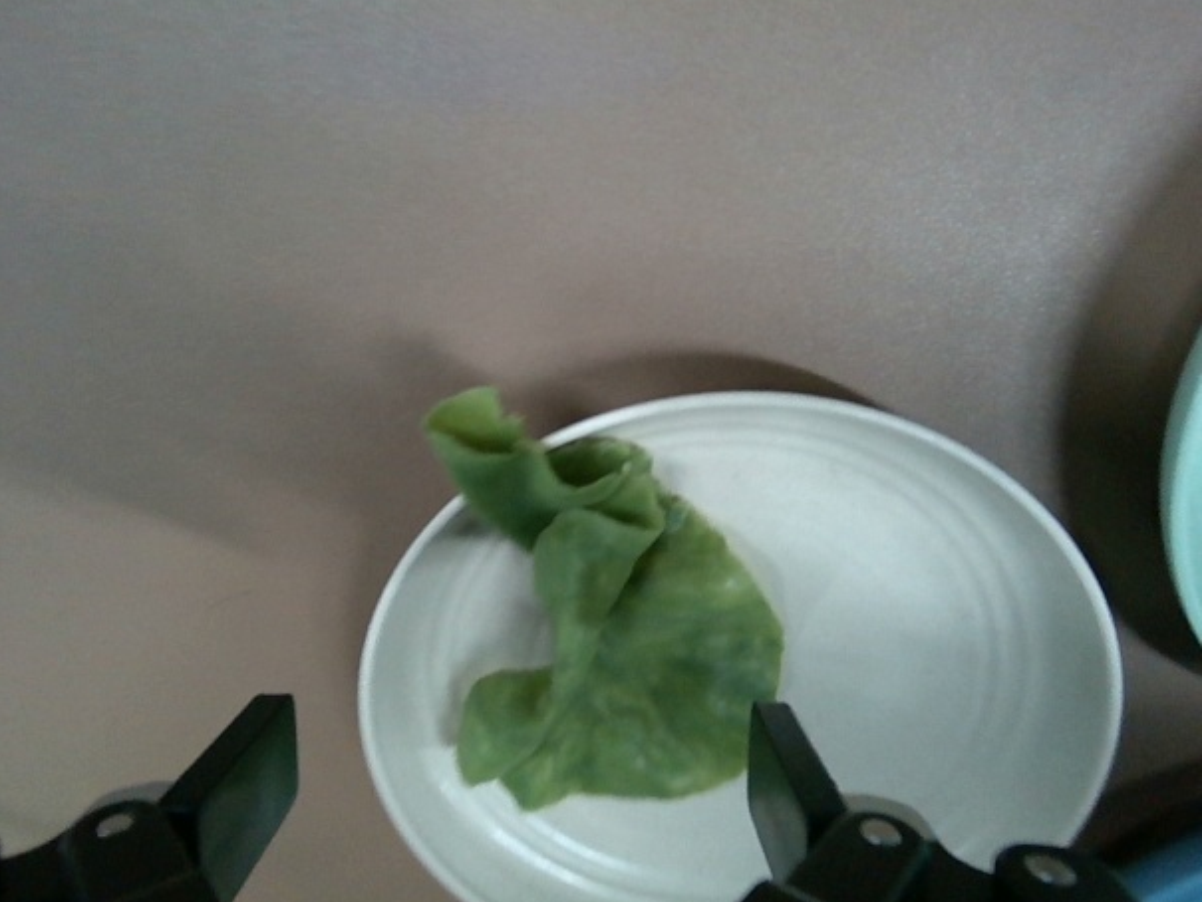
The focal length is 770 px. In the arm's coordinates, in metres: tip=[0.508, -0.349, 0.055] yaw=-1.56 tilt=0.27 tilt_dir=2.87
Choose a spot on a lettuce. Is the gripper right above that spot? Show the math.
Lettuce: pixel (618, 636)
Spot straight below the gripper: (541, 647)
Offset right in the image ≈ 0.020 m
Offset up in the image ≈ -0.003 m
Image right, in the arm's axes = (cos(yaw), sin(yaw)) = (cos(-1.56), sin(-1.56)) = (0.011, -1.000)
Image up, in the arm's axes = (-sin(yaw), cos(yaw)) = (1.000, 0.011)
Move = offset right × image right + offset up × image up = 0.020 × (0.011, -1.000) + (-0.003) × (1.000, 0.011) = (-0.003, -0.020) m
Target = tip + move = (0.508, -0.349) + (-0.003, -0.020) = (0.505, -0.369) m
Distance to move = √((-0.003)² + (-0.020)²) = 0.02022 m
Lined up (within 0.02 m)? 0.02022 ≥ 0.02, so no
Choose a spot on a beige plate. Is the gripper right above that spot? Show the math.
Beige plate: pixel (962, 616)
Spot straight below the gripper: (541, 647)
Offset right in the image ≈ 0.111 m
Offset up in the image ≈ -0.001 m
Image right, in the arm's axes = (cos(yaw), sin(yaw)) = (cos(-1.56), sin(-1.56)) = (0.011, -1.000)
Image up, in the arm's axes = (-sin(yaw), cos(yaw)) = (1.000, 0.011)
Move = offset right × image right + offset up × image up = 0.111 × (0.011, -1.000) + (-0.001) × (1.000, 0.011) = (0.000, -0.111) m
Target = tip + move = (0.508, -0.349) + (0.000, -0.111) = (0.508, -0.460) m
Distance to move = √(0.000² + (-0.111)²) = 0.111 m
Lined up (within 0.02 m)? 0.111 ≥ 0.02, so no
